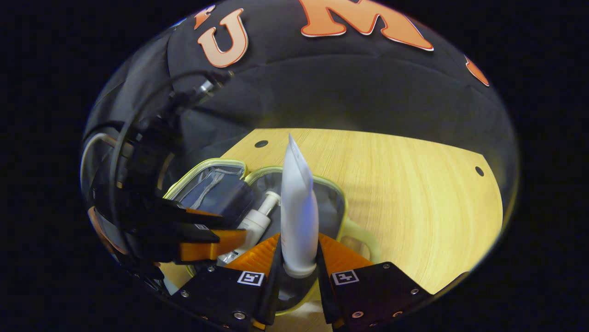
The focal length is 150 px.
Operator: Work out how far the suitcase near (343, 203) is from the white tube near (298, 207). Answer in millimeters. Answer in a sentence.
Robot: distance from the suitcase near (343, 203) to the white tube near (298, 207) is roughly 153 millimeters
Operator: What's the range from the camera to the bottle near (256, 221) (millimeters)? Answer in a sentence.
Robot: By my estimate, the bottle near (256, 221) is 231 millimeters from the camera.
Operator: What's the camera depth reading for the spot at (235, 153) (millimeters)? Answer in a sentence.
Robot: From the lens, the spot at (235, 153) is about 523 millimeters away.
